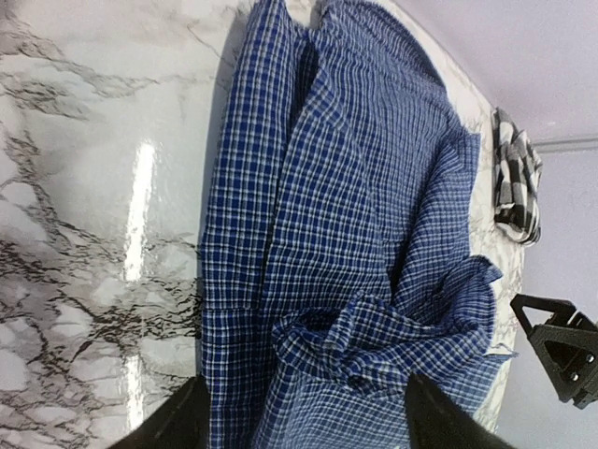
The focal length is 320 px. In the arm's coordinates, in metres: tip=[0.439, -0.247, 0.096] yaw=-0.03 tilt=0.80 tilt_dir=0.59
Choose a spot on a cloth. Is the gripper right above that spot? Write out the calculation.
Cloth: pixel (346, 287)
Where the gripper would land: (218, 339)
Error right in the image ~ 0.082 m
Error up in the image ~ 0.018 m
Image right, in the arm's axes = (cos(yaw), sin(yaw)) = (cos(-0.03), sin(-0.03)) = (1.000, -0.030)
Image up, in the arm's axes = (-sin(yaw), cos(yaw)) = (0.030, 1.000)
Move = error right * image right + error up * image up = 0.082 * (1.000, -0.030) + 0.018 * (0.030, 1.000) = (0.083, 0.016) m
New position = tip + move = (0.439, -0.247) + (0.083, 0.016) = (0.522, -0.231) m
Distance to move = sqrt(0.083**2 + 0.016**2) = 0.085 m
Lined up (within 0.02 m)? 0.085 >= 0.02, so no
